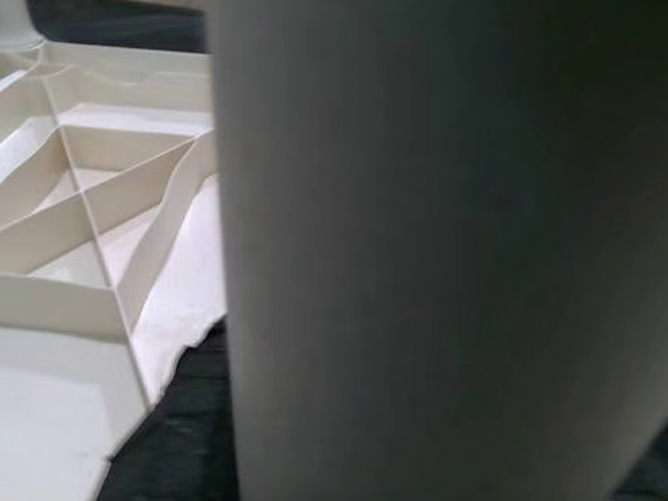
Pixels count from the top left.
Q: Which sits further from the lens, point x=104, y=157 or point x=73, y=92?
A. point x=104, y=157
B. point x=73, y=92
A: B. point x=73, y=92
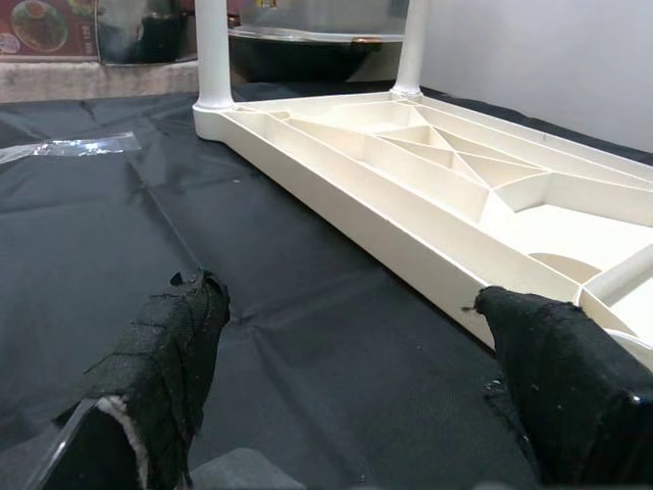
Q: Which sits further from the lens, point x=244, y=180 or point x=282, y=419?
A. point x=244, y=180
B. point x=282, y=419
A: A. point x=244, y=180
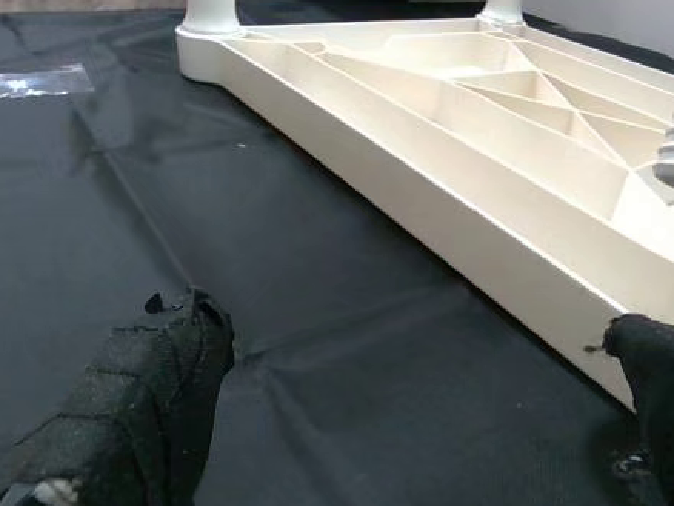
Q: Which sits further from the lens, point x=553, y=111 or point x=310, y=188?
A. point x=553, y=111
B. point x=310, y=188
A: A. point x=553, y=111
